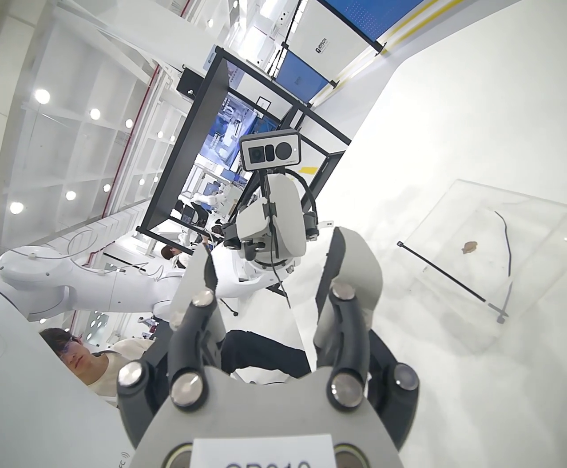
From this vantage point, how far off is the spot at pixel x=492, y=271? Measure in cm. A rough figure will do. 18 cm
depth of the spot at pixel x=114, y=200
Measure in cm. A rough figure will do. 358 cm
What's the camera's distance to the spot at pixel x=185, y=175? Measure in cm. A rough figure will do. 100 cm
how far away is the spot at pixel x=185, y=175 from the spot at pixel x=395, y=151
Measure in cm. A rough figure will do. 93 cm
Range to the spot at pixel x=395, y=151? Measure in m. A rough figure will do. 0.36 m
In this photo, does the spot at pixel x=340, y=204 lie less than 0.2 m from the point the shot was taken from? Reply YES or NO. NO
